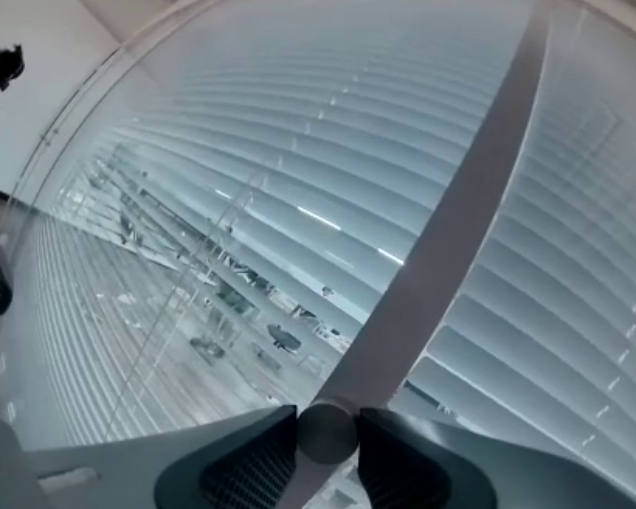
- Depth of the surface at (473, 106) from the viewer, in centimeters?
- Roughly 19.3 cm.
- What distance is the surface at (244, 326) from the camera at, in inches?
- Roughly 6.9 in.
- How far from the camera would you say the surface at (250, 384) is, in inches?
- Roughly 6.0 in.
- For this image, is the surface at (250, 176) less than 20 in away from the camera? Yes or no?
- Yes.
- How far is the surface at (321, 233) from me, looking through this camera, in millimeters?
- Roughly 185 mm.
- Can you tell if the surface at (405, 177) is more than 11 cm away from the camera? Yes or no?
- Yes.
